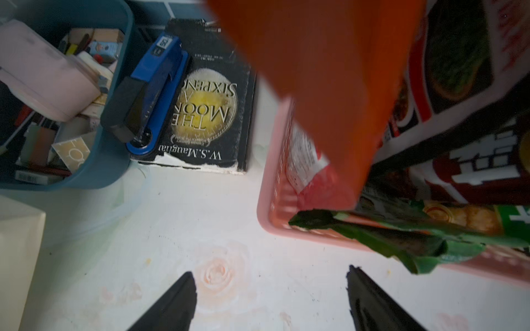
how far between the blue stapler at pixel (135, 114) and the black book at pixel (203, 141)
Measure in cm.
7.7 centimetres
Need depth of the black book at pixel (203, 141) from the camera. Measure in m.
It's 0.248 metres away.
